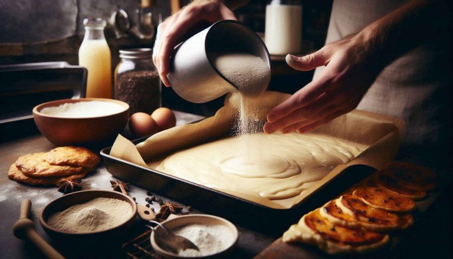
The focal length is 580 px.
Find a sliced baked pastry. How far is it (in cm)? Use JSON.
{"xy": [332, 236], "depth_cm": 70.8}
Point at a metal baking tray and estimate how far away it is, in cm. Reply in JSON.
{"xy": [230, 200], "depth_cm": 76.7}
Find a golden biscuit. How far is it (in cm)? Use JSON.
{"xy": [41, 180], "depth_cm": 88.2}
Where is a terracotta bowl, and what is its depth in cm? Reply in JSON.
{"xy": [80, 125], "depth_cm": 97.6}
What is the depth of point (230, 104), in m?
1.163
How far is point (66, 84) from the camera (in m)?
1.137
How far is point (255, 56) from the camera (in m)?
0.894
